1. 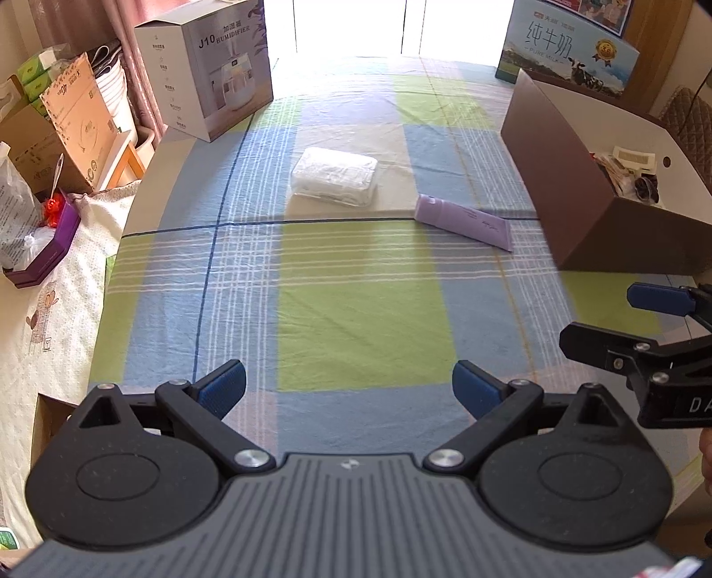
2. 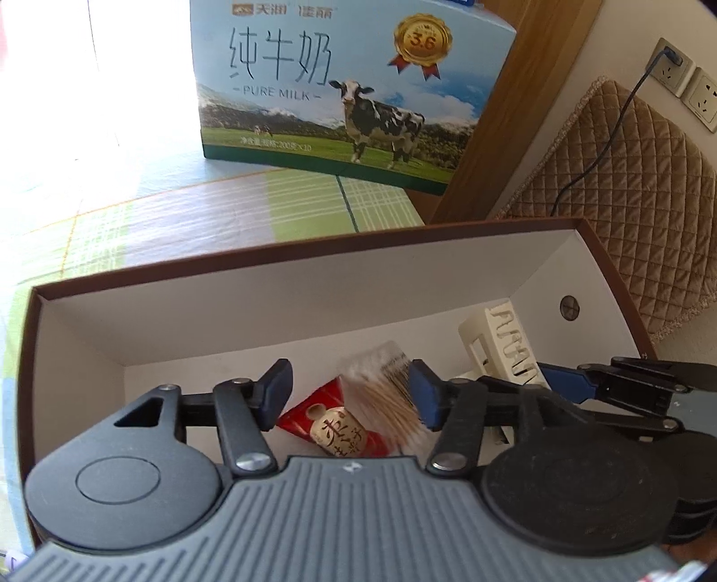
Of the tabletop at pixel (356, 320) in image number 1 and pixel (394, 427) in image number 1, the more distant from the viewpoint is the tabletop at pixel (356, 320) in image number 1.
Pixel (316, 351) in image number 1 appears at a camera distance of 267 mm.
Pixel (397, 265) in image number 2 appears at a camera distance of 181 mm.
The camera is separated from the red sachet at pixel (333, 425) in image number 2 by 189 mm.
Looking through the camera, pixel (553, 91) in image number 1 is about 346 mm away.
